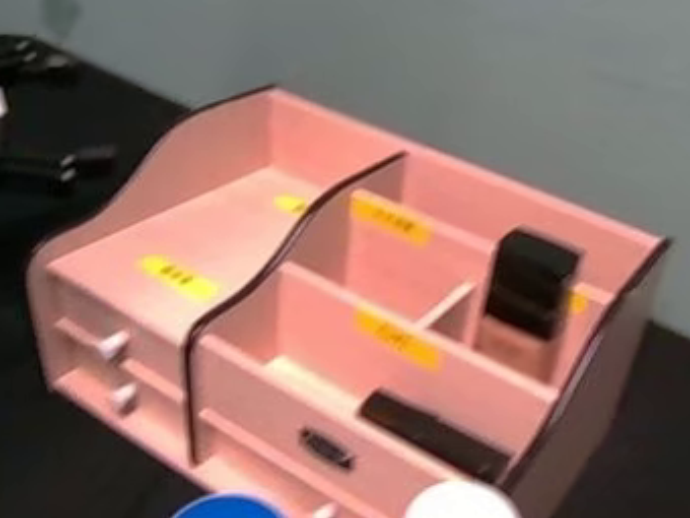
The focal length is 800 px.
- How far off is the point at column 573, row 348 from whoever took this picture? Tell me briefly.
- Maybe 15.3 in.
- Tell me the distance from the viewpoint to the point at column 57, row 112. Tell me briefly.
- Roughly 31.8 in.
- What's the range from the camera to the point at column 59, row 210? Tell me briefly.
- Looks like 25.7 in.
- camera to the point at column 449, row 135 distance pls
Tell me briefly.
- 25.8 in from the camera.
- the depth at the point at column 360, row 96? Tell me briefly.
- That's 27.7 in.
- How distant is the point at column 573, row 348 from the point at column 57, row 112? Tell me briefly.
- Somewhere around 23.5 in.
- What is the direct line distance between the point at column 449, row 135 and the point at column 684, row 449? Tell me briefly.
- About 12.5 in apart.
